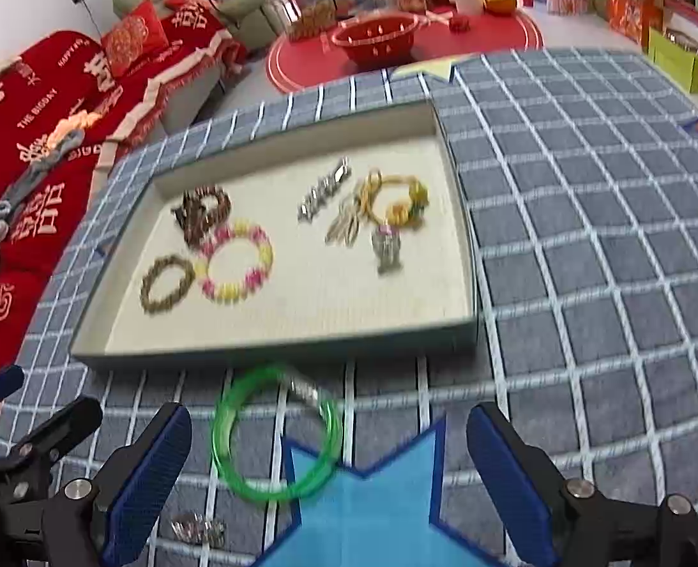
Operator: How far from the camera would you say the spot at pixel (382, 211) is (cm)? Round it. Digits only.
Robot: 27
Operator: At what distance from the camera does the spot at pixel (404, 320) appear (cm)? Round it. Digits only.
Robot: 22
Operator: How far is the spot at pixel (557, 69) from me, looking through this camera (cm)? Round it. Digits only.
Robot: 34
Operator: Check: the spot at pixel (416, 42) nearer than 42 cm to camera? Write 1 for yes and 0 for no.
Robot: 0
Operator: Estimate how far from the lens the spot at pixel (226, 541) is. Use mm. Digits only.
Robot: 168
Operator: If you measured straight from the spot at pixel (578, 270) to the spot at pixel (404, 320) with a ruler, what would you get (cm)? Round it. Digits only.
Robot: 11
